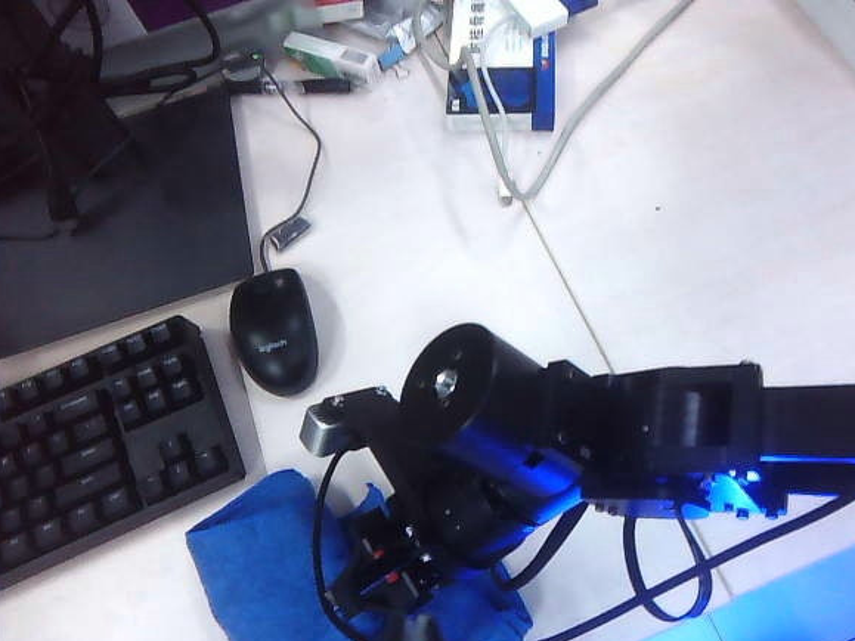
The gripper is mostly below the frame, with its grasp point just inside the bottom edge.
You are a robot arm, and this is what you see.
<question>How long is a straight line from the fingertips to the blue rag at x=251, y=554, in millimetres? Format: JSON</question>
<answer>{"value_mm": 387}</answer>
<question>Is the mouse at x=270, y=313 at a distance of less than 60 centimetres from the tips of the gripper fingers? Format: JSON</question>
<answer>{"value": true}</answer>
